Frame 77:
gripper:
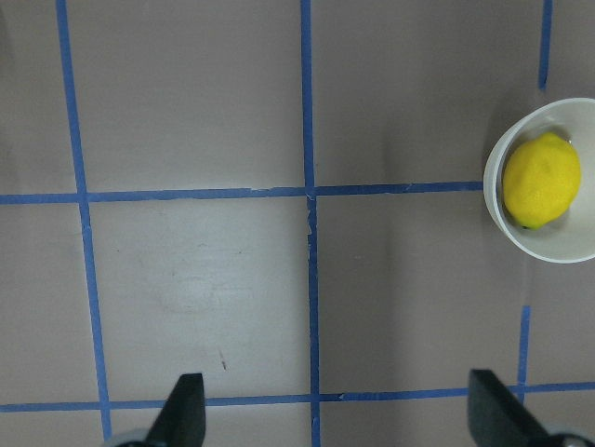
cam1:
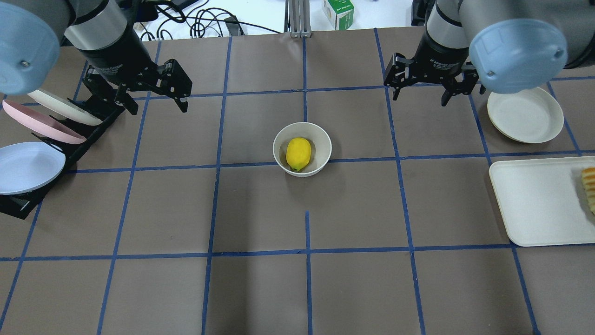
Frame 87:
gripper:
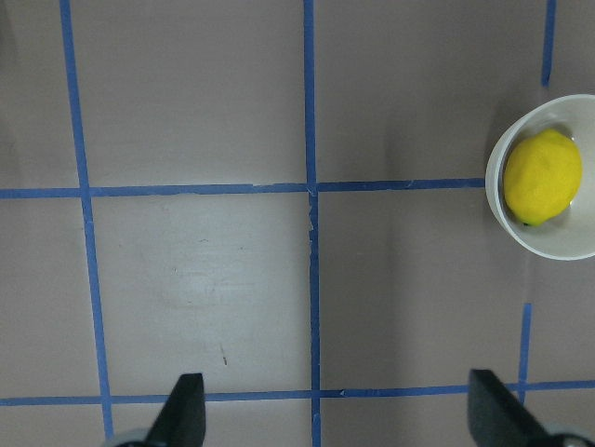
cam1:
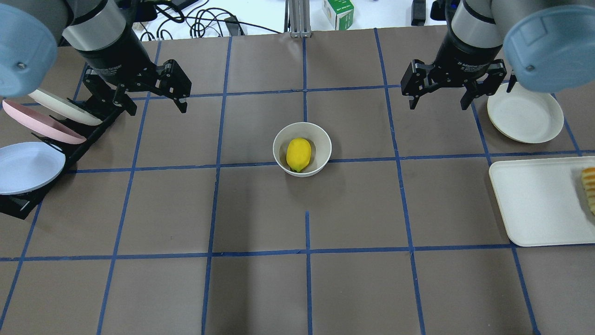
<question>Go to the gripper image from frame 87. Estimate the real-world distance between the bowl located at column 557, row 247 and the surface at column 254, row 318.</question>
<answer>321 millimeters</answer>
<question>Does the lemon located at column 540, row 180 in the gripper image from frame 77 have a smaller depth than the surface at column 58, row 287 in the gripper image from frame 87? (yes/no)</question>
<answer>Yes</answer>
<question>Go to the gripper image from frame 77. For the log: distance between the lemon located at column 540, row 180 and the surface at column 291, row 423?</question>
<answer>373 millimeters</answer>
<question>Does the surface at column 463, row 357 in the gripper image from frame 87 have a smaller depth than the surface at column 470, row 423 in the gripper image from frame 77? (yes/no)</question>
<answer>No</answer>
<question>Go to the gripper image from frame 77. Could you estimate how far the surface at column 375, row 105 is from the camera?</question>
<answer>444 millimeters</answer>
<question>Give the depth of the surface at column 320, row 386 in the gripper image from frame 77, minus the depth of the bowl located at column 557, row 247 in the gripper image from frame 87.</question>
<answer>72 millimeters</answer>
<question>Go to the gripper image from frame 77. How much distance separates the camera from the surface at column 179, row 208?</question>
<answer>457 millimeters</answer>
